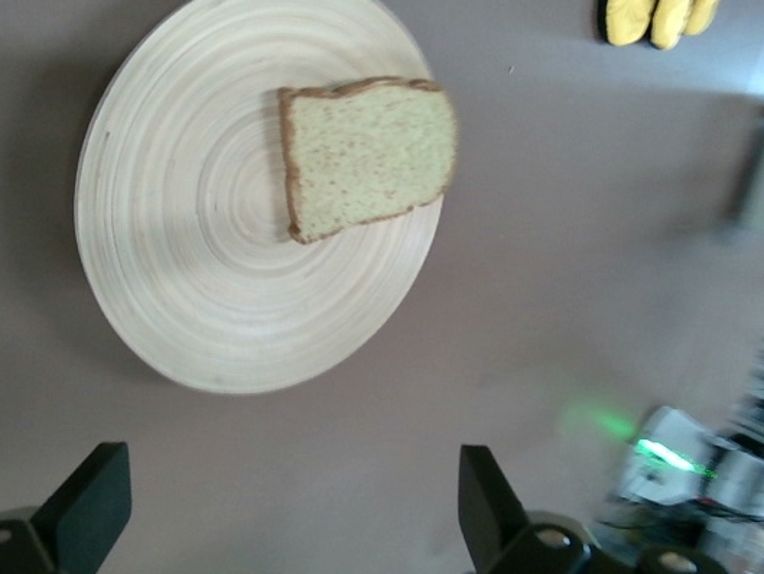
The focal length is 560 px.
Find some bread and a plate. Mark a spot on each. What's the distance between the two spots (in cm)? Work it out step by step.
Bread: pixel (371, 143), depth ≈ 42.5 cm
Plate: pixel (201, 281), depth ≈ 40.5 cm
Gap in the image plane ≈ 16.2 cm
Depth gap = 42.5 - 40.5 = 2.0 cm
Straight-line distance = √(gap in the image plane² + depth gap²) = √(16.2² + 2.0²) = 16.3 cm
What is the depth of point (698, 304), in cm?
112.0
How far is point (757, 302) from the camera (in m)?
1.381
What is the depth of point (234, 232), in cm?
41.5
